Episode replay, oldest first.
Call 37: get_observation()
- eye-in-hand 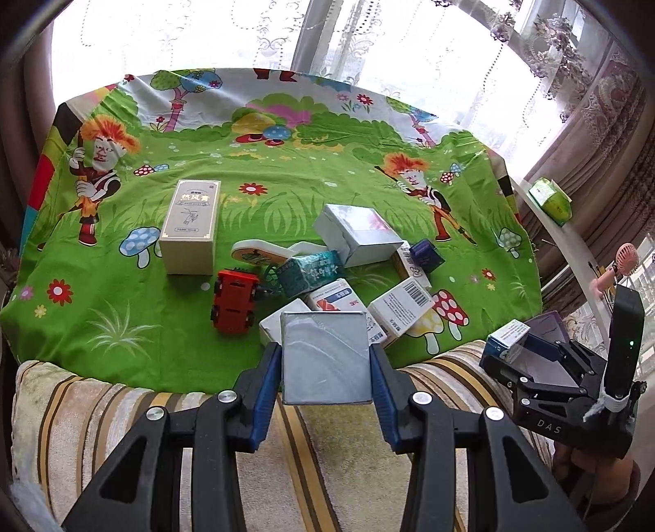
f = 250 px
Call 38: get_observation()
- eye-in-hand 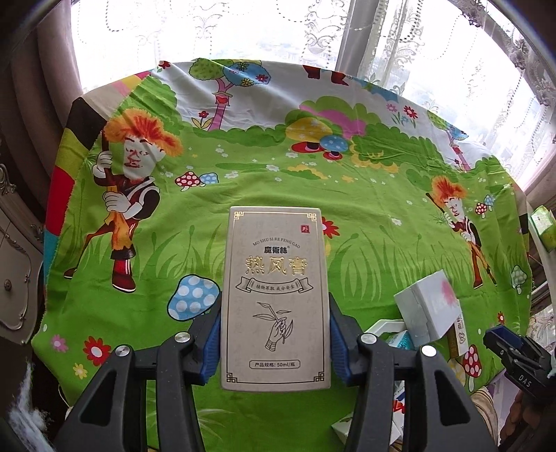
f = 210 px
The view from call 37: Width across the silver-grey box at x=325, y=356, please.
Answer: 38 mm
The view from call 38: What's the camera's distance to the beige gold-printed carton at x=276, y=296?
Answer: 100 mm
